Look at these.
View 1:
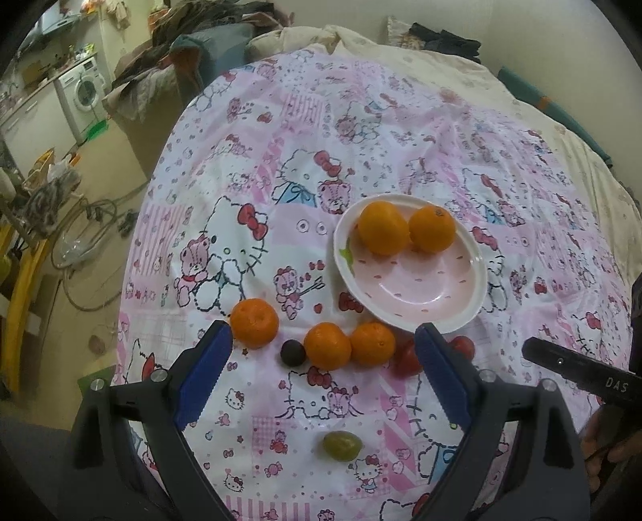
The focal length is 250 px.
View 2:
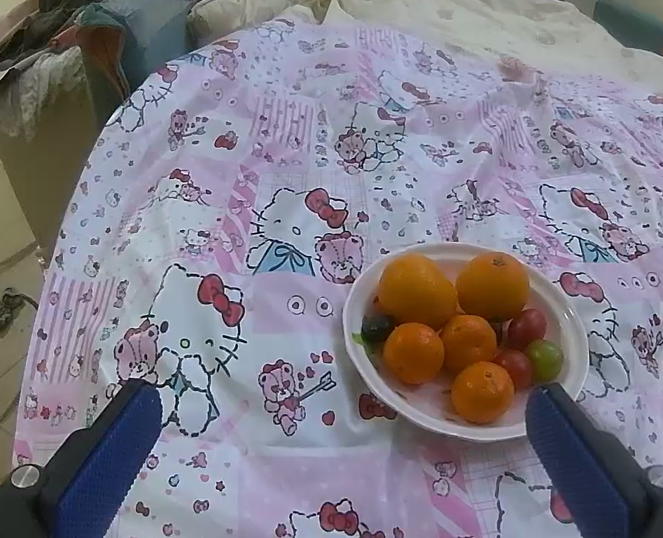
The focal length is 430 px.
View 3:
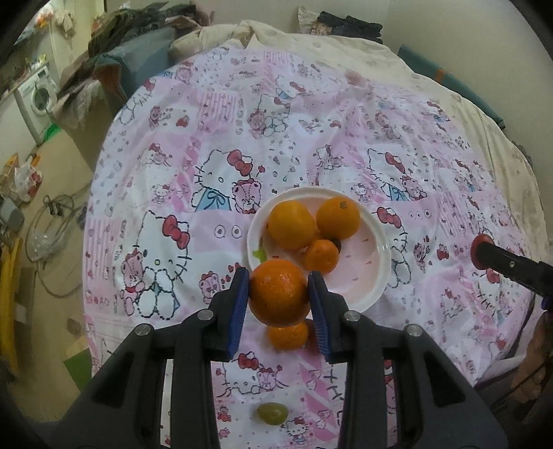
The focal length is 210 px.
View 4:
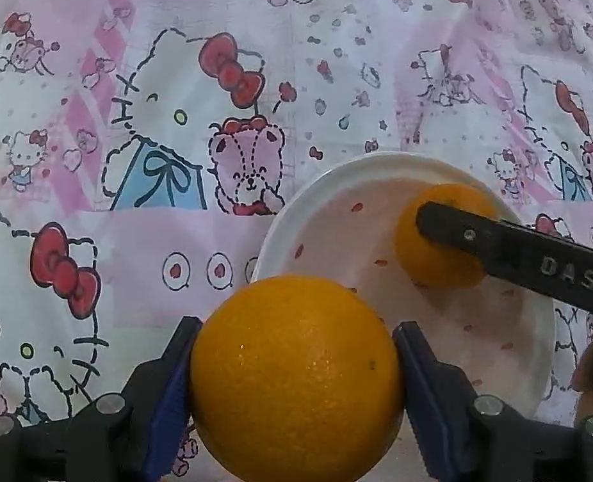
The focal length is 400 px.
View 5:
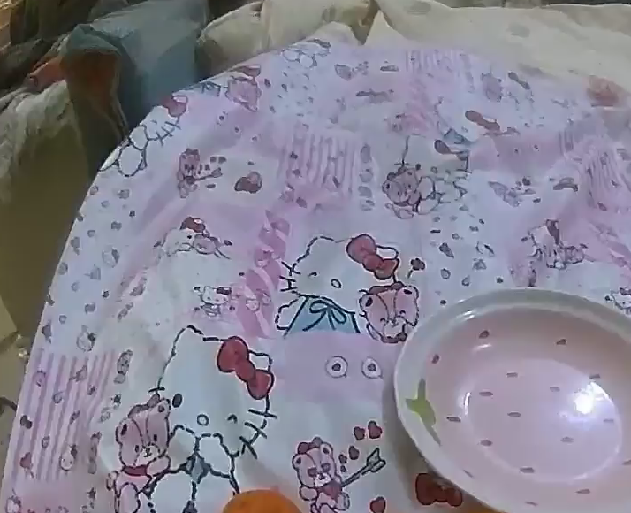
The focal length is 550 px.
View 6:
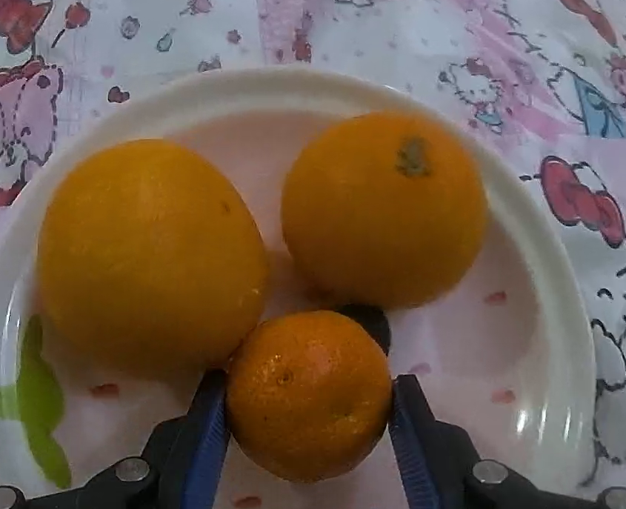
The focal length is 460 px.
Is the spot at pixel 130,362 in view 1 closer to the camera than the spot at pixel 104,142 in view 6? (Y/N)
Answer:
N
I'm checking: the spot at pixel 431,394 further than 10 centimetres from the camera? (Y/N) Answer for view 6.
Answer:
Y
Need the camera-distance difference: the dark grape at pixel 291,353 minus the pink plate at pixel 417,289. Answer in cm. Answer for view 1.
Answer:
-6.6 centimetres
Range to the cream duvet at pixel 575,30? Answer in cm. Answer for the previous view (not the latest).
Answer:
118.0 centimetres
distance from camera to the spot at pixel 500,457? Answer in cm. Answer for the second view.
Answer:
25.8 centimetres
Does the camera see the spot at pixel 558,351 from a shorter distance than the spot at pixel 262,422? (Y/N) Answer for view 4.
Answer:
N
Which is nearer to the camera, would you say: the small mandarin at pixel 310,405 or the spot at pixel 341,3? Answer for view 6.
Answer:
the small mandarin at pixel 310,405
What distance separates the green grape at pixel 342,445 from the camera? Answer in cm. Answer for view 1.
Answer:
15.6 centimetres
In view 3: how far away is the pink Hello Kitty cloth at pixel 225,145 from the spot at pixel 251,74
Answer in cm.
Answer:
28.1 centimetres
